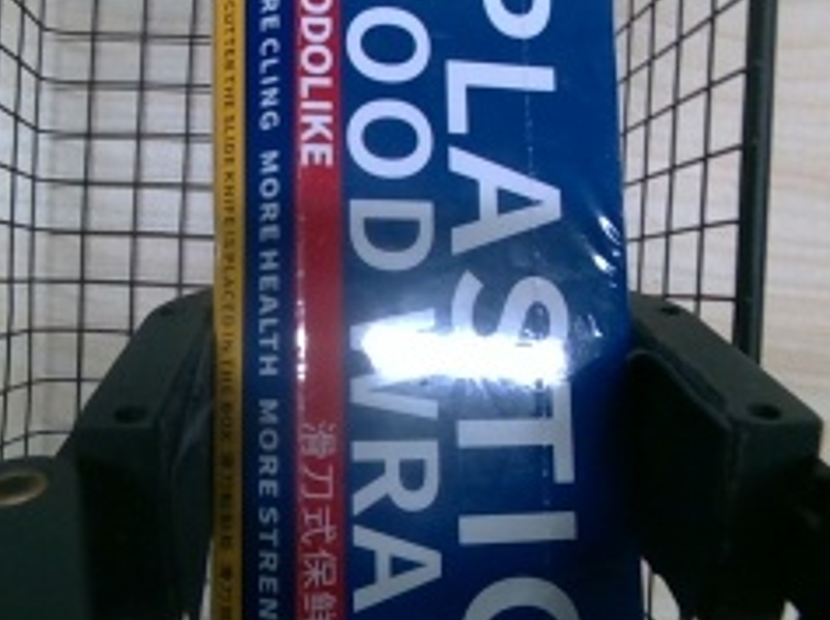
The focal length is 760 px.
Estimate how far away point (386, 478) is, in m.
0.081
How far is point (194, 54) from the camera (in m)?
0.202
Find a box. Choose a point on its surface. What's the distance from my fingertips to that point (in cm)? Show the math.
Where the fingertips would meet: at (405, 348), depth ~ 11.4 cm
Box: at (425, 565), depth ~ 8.0 cm
Ahead = object depth - fingertip depth = 8.0 - 11.4 = -3.4 cm
Right of the fingertips ~ -0.1 cm
Down from the fingertips ~ 2.1 cm
Total distance = sqrt(ahead**2 + right**2 + down**2) = sqrt((-3.4)**2 + (-0.1)**2 + 2.1**2) = 4.0 cm
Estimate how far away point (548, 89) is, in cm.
8.8
